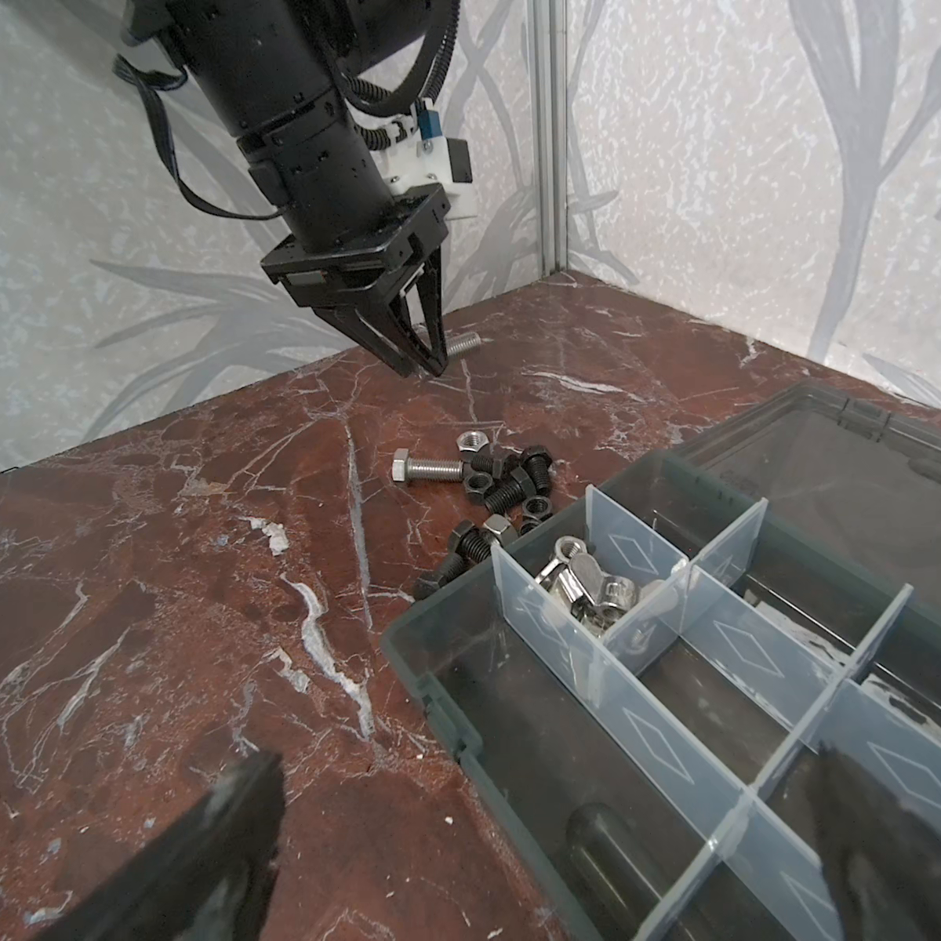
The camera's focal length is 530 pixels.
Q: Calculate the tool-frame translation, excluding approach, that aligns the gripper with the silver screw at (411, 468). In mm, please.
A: It's 90 millimetres left and 84 millimetres down in the gripper's frame.
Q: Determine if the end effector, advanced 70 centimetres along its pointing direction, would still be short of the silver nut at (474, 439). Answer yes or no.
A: no
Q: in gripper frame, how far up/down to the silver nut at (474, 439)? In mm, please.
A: The up/down move of the end effector in its own frame that lines it up with the silver nut at (474, 439) is 79 millimetres down.
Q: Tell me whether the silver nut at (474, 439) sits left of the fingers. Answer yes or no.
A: yes
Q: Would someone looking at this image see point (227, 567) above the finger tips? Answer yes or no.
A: Yes.
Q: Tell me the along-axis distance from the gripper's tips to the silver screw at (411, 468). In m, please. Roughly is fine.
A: Roughly 0.29 metres ahead of the tips.
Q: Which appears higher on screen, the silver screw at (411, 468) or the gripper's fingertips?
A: In the shot, the silver screw at (411, 468) appears higher than the gripper's fingertips.
